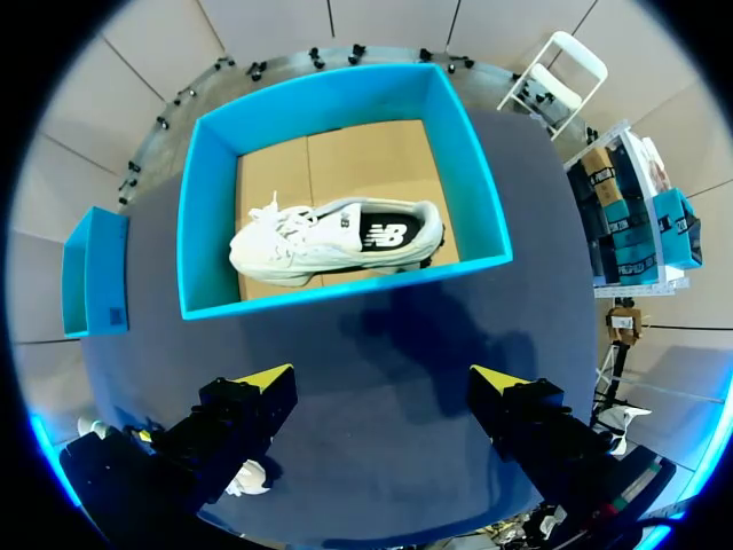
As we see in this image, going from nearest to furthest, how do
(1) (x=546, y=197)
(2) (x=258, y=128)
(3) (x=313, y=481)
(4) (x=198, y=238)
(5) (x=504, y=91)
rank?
(4) (x=198, y=238)
(2) (x=258, y=128)
(3) (x=313, y=481)
(1) (x=546, y=197)
(5) (x=504, y=91)

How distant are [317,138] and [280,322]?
320 millimetres

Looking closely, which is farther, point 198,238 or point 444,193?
point 444,193

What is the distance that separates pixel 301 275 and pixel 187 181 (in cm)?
21.4

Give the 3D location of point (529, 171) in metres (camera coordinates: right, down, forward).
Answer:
(0.290, -0.218, 0.375)

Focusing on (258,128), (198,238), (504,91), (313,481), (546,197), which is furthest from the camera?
(504,91)

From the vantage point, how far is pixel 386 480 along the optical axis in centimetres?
33.2

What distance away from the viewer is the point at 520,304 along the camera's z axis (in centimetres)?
35.8

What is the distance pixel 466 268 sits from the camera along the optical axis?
0.217m

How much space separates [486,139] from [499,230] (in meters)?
0.279

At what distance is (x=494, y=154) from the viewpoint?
37.4cm

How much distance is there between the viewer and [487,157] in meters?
0.373

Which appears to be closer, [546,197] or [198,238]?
[198,238]

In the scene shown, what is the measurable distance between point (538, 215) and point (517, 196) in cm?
5.7

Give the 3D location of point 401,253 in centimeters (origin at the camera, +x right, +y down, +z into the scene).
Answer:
(2.0, -3.0, 25.4)

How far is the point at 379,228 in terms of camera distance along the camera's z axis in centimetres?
31.0

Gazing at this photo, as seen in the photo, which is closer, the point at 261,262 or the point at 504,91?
the point at 261,262

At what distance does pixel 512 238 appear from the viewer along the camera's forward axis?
0.365 m

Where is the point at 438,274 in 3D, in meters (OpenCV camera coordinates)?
(0.051, -0.007, 0.217)

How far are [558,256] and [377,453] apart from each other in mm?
483

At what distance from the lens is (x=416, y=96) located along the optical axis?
12.01 inches

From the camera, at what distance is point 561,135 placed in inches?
49.19

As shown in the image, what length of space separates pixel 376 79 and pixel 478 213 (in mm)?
244
